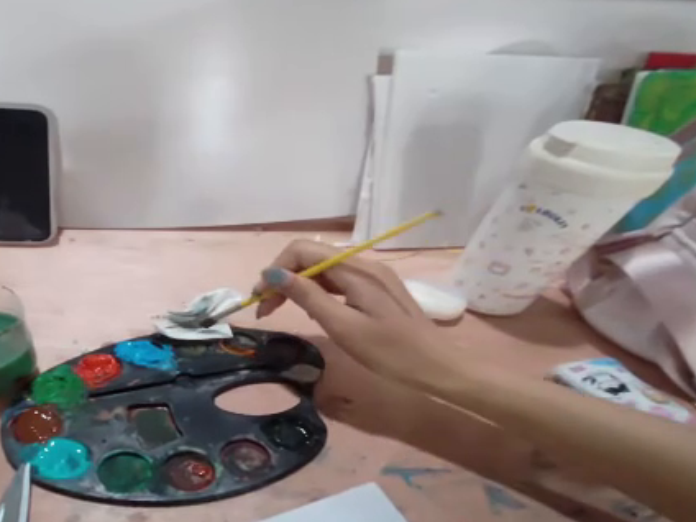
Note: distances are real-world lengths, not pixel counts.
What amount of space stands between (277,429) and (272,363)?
2.57 inches

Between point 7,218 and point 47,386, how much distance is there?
0.229 meters

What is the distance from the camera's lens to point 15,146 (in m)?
0.393

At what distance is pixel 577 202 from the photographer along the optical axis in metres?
0.407

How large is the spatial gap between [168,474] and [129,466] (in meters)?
0.022

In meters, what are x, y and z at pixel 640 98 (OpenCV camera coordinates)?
(0.247, -0.191, 0.606)

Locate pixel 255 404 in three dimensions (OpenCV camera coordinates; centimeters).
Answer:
(-5.7, 12.0, 31.9)

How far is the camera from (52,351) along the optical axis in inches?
12.39

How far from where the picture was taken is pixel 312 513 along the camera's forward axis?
26.4 centimetres

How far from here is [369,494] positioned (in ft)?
0.942

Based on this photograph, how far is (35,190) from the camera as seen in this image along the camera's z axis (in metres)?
0.408

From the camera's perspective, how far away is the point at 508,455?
1.132 ft

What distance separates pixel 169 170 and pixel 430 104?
0.804ft

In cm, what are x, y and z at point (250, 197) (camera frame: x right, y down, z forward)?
(-9.7, -8.3, 51.9)

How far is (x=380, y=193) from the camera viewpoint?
54.3 centimetres

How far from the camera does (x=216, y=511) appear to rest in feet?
0.815
